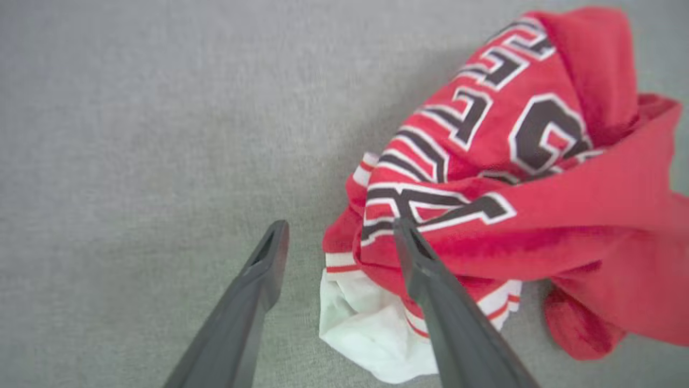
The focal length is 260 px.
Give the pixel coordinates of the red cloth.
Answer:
(538, 189)

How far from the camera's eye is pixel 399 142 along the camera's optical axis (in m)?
0.15

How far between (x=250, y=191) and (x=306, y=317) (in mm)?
91

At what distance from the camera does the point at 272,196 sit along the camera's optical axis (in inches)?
7.23

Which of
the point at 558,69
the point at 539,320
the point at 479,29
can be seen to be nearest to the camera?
the point at 558,69

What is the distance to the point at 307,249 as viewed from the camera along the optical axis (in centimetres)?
17.7

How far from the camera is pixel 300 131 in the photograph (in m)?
0.20

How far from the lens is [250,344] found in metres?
0.07

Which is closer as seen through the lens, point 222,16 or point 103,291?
point 103,291

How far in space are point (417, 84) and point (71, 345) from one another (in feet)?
0.98

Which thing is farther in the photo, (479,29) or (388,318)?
(479,29)

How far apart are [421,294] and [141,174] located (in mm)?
195

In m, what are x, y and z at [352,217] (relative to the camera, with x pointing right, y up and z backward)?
(0.007, -0.019, -0.173)

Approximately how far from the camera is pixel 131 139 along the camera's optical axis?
186mm

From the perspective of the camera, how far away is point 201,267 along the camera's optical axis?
0.551 feet

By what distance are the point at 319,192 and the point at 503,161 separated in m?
0.12

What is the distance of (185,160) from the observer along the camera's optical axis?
0.18m

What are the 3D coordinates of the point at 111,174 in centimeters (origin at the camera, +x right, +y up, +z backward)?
(-15.9, 0.9, -17.8)
